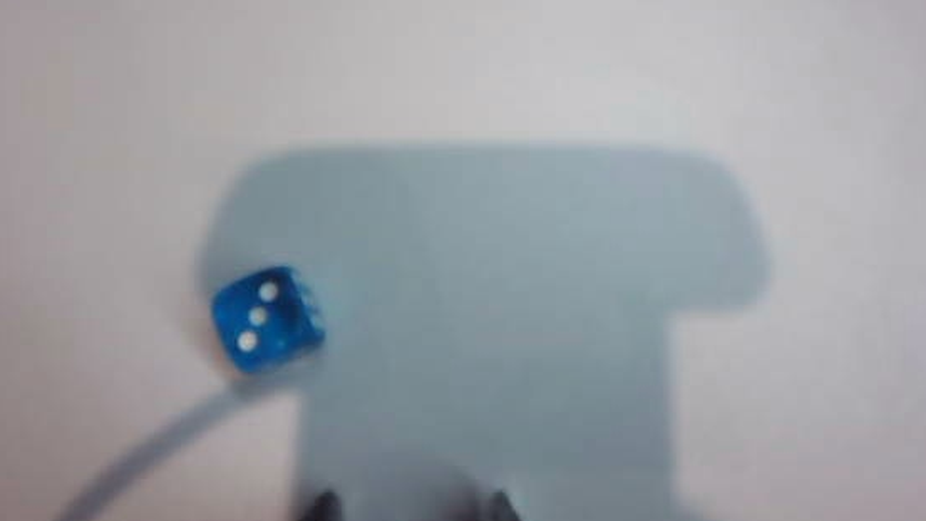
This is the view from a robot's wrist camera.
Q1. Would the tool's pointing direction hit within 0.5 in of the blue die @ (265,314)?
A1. No.

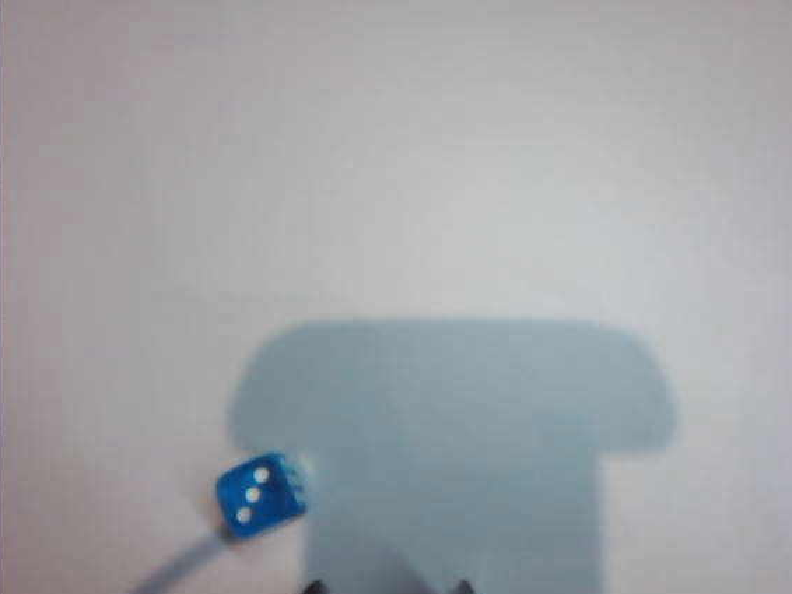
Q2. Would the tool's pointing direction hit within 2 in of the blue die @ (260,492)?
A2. Yes.

